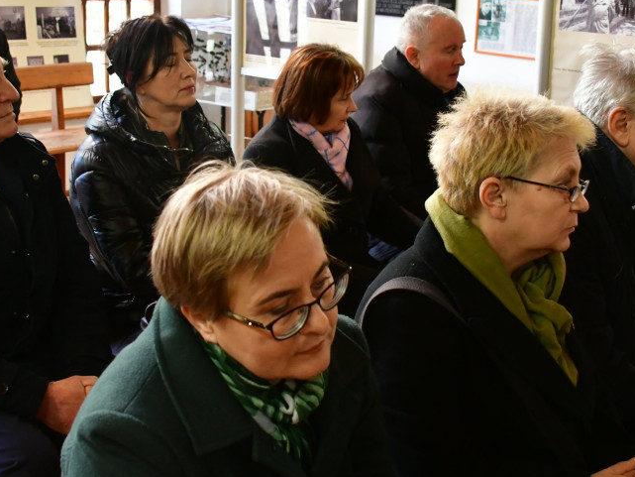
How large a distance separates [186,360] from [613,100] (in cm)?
145

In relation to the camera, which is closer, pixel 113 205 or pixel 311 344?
pixel 311 344

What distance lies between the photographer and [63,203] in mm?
2386

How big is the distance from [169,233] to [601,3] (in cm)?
251

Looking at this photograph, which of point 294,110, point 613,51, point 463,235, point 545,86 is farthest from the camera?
point 545,86

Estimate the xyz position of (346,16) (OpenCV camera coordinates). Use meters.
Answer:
(0.12, -0.92, 3.89)

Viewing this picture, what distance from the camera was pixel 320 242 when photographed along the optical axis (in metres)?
1.38

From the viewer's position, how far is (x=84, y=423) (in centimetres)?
127

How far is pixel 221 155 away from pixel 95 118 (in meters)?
0.40

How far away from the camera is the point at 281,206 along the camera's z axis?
132 centimetres

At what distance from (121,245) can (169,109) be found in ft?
1.55

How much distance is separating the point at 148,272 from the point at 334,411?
4.17 ft

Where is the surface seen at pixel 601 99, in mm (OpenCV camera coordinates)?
(716, -349, 2333)

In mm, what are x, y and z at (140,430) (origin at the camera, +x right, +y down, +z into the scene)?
(-237, 258, 1266)

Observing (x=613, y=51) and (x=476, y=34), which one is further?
(x=476, y=34)

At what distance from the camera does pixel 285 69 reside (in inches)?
113

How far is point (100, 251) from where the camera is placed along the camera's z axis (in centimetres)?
261

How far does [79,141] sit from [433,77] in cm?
231

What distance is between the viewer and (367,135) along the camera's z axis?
10.9 feet

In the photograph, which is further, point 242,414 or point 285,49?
point 285,49

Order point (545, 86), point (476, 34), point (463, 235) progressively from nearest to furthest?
point (463, 235) < point (545, 86) < point (476, 34)

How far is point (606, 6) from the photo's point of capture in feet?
11.0

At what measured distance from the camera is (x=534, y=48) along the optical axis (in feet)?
14.2
